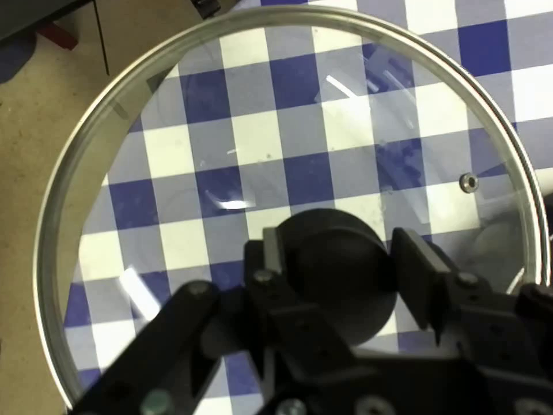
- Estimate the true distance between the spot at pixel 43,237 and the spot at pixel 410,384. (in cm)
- 16.9 cm
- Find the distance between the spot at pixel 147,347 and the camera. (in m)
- 0.094 m
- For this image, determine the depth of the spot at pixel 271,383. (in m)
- 0.108 m
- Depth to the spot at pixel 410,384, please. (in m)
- 0.090 m
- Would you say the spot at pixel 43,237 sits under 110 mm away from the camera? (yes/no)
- No
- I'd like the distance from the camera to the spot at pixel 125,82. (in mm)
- 197 mm
